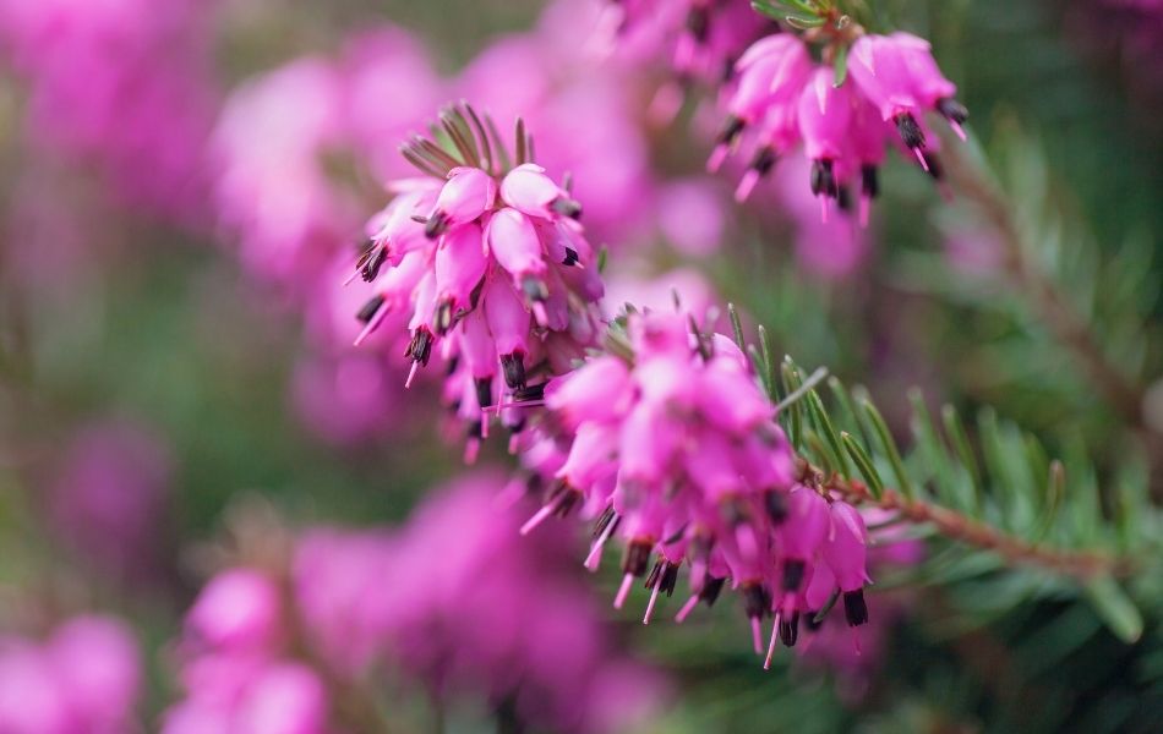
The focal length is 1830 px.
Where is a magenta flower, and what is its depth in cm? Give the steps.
Position in the image: (482, 268)
Opposite edges: (448, 109), (517, 422)
Apparent span = sqrt((517 - 448)^2 + (422 - 109)^2) = 321 px
True span ≈ 2.0 cm
Depth = focal length * true span / apparent span = 1830 * 2.0 / 321 = 11.4 cm
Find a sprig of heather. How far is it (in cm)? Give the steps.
Position in the image: (695, 478)
Opposite edges: (575, 371), (857, 625)
Apparent span = sqrt((857 - 575)^2 + (625 - 371)^2) = 380 px
True span ≈ 2.2 cm
Depth = focal length * true span / apparent span = 1830 * 2.2 / 380 = 10.6 cm
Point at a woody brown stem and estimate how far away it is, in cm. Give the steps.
Position in the image: (977, 531)
Opposite edges: (801, 472), (1124, 573)
Apparent span = sqrt((1124 - 801)^2 + (573 - 472)^2) = 338 px
True span ≈ 2.5 cm
Depth = focal length * true span / apparent span = 1830 * 2.5 / 338 = 13.5 cm
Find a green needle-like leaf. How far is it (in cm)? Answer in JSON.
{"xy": [889, 448], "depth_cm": 12.4}
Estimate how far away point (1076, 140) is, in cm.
19.5
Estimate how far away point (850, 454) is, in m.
0.118
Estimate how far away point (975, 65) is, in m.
0.190
